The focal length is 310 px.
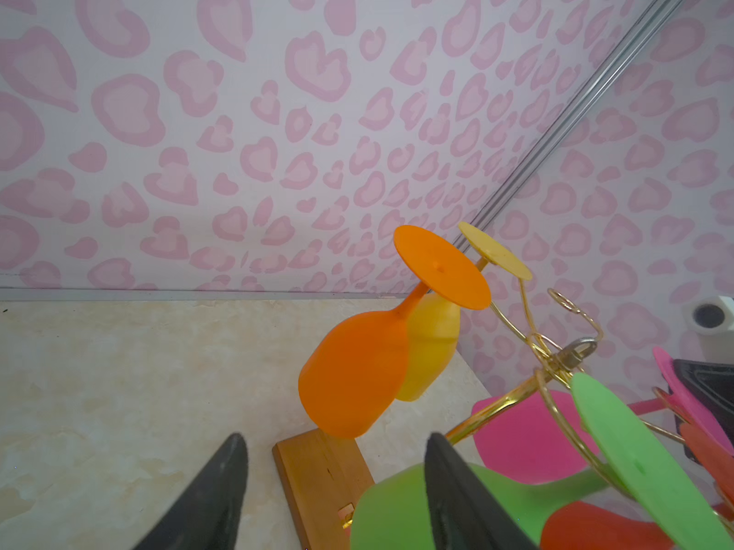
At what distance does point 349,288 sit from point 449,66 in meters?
0.474

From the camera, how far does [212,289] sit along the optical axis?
541 millimetres

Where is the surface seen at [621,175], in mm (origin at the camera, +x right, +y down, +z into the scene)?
(527, -195, 710)

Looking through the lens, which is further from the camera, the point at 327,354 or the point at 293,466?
the point at 293,466

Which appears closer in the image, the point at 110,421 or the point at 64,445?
the point at 64,445

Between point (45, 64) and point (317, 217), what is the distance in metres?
0.383

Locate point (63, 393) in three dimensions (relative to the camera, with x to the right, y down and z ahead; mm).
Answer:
(-332, 121, 301)

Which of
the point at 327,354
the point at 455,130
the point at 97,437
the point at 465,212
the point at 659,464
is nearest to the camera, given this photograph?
the point at 659,464

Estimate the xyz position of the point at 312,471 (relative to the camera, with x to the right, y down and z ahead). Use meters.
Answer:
(-0.071, 0.233, 0.385)

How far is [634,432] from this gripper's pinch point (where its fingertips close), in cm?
15.3

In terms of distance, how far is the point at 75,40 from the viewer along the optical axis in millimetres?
258

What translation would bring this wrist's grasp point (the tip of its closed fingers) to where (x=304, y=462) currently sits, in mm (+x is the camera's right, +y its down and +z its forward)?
(-70, 174, 294)

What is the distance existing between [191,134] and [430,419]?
0.597 meters

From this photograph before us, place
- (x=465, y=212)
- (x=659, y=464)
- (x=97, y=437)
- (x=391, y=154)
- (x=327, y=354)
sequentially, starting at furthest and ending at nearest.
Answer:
(x=465, y=212) → (x=391, y=154) → (x=97, y=437) → (x=327, y=354) → (x=659, y=464)

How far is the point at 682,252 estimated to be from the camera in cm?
65.2

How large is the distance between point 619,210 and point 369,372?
72.7 centimetres

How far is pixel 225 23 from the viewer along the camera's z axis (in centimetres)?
31.7

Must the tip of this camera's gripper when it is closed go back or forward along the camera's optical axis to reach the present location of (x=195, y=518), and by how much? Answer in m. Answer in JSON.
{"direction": "back", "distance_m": 0.034}

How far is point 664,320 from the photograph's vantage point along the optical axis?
66.3 cm

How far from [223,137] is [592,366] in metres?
0.838

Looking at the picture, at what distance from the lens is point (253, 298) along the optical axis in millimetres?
560

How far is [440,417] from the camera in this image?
0.631 m

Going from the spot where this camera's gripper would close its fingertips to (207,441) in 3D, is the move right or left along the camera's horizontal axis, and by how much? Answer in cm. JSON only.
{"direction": "left", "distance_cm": 18.3}

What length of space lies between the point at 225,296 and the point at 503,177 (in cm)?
71.2

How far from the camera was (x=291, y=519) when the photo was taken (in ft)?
1.158

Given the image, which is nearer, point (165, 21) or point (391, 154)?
point (165, 21)

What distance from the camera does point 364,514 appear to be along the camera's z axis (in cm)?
21.1
